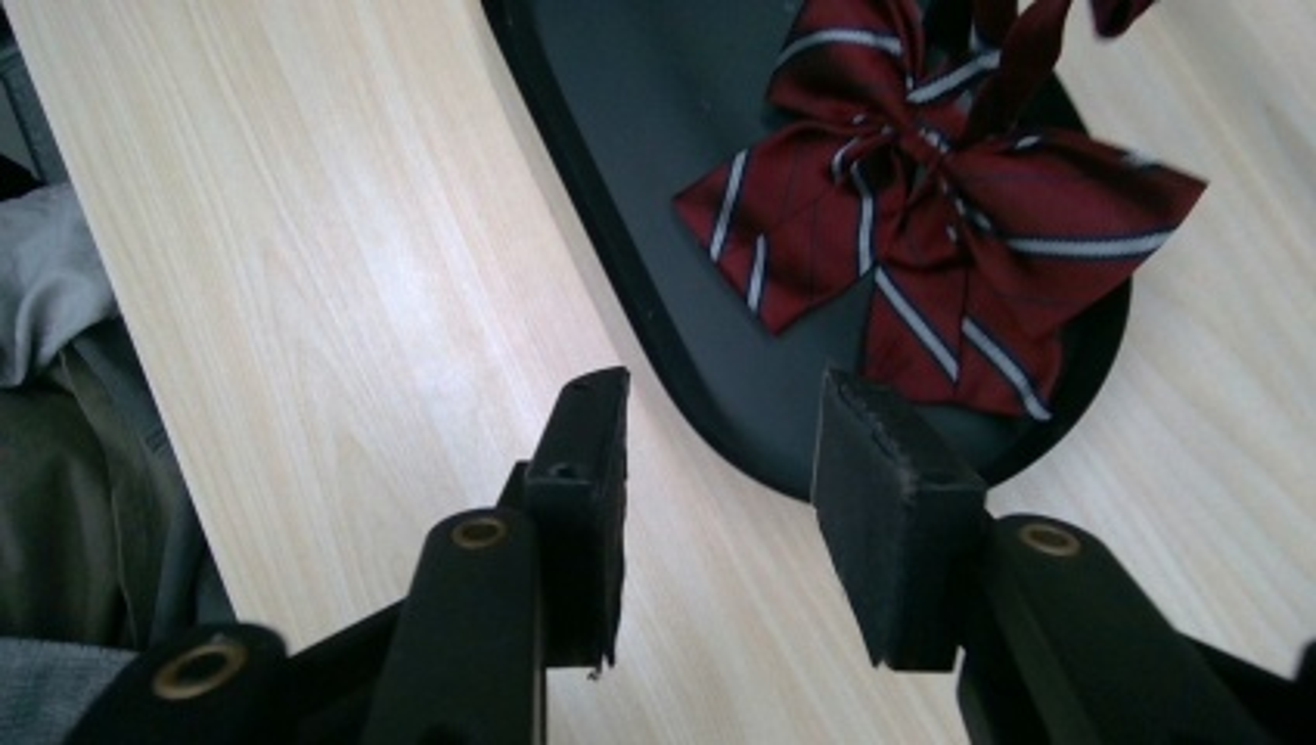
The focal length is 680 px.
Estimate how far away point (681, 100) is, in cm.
25.5
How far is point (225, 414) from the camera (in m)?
0.273
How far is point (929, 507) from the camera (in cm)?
6.9
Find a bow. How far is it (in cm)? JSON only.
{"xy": [994, 218], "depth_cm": 19.3}
